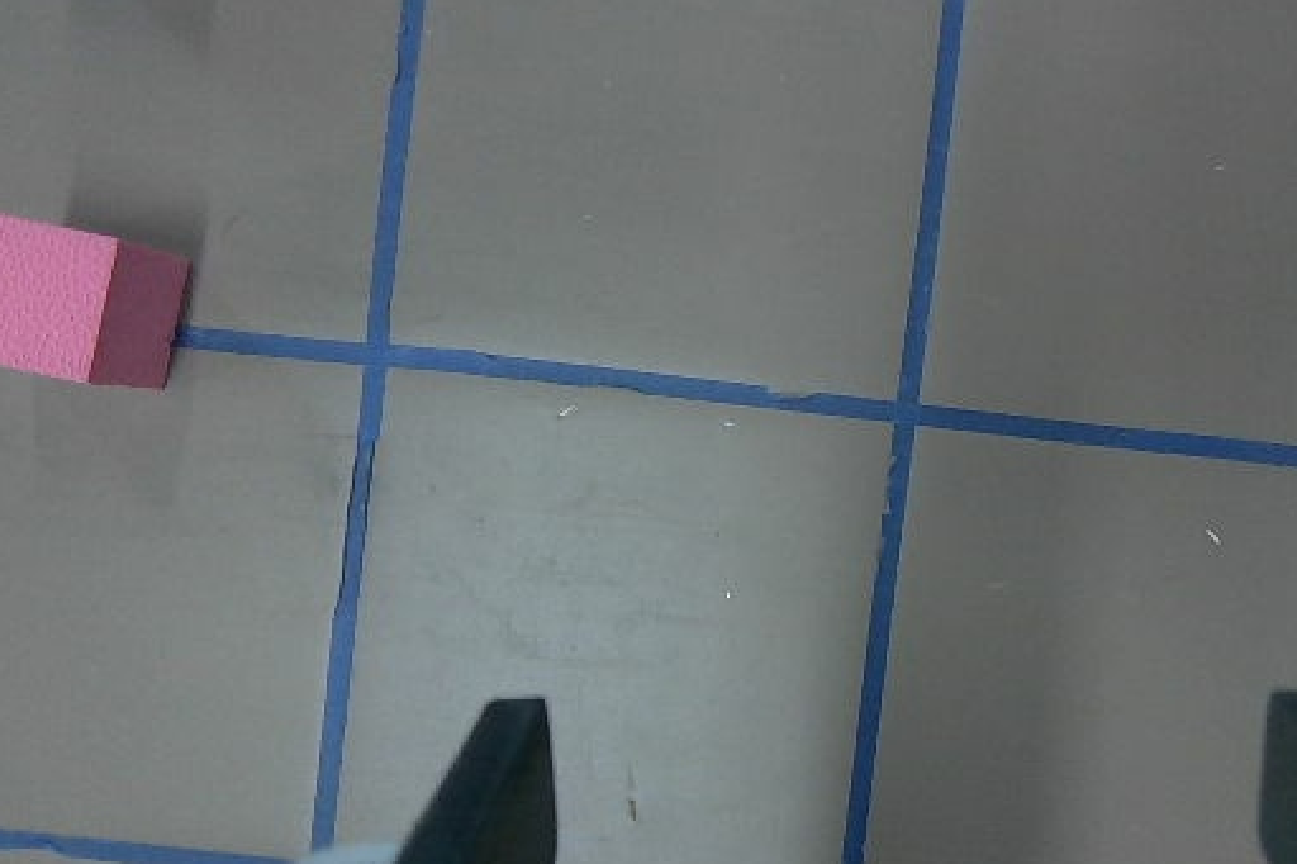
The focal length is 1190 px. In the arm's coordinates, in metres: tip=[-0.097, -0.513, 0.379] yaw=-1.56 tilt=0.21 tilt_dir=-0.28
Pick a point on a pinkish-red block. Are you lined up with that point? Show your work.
Pinkish-red block: at (82, 302)
Spot straight below the gripper: (817, 514)
Offset right in the image ≈ -0.291 m
Offset up in the image ≈ 0.093 m
Image right, in the arm's axes = (cos(yaw), sin(yaw)) = (cos(-1.56), sin(-1.56)) = (0.011, -1.000)
Image up, in the arm's axes = (-sin(yaw), cos(yaw)) = (1.000, 0.011)
Move = offset right × image right + offset up × image up = -0.291 × (0.011, -1.000) + 0.093 × (1.000, 0.011) = (0.090, 0.292) m
New position = tip + move = (-0.097, -0.513) + (0.090, 0.292) = (-0.007, -0.221) m
Length of the move = √(0.090² + 0.292²) = 0.306 m
Lined up (within 0.02 m)? 0.306 ≥ 0.02, so no
